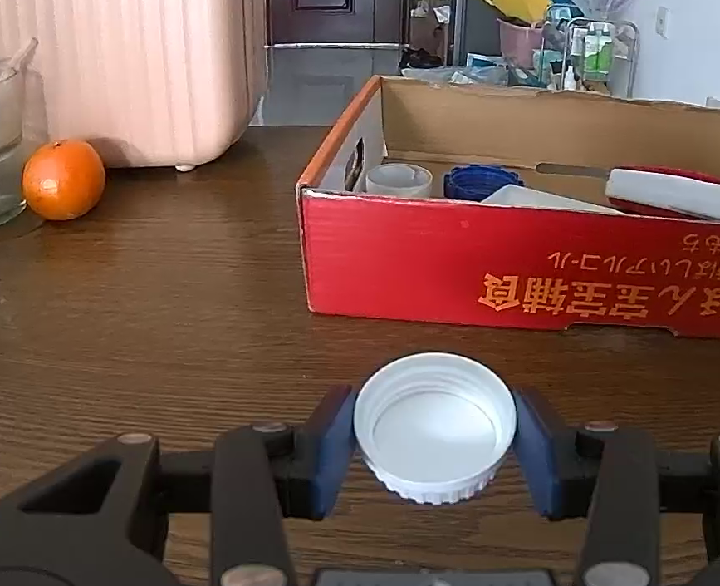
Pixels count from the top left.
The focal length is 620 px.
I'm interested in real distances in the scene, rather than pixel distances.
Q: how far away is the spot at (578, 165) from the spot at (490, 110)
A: ~0.085 m
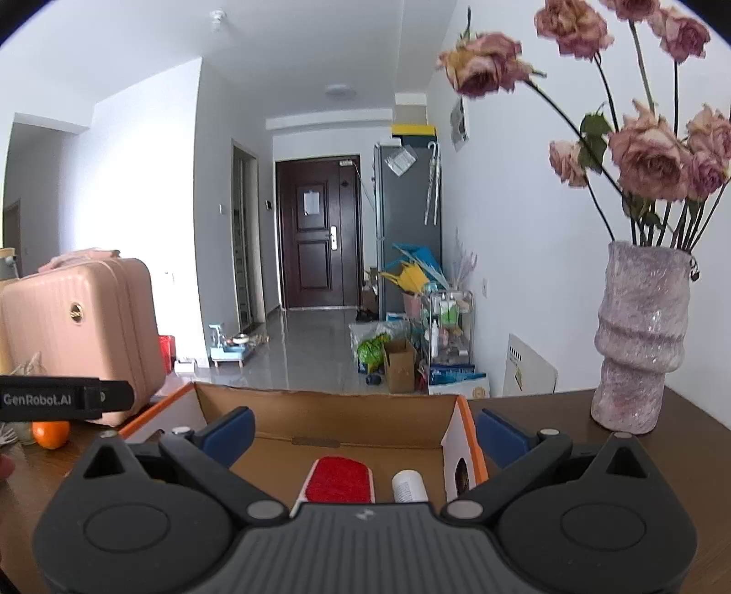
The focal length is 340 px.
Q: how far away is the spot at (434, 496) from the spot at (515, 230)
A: ~1.220 m
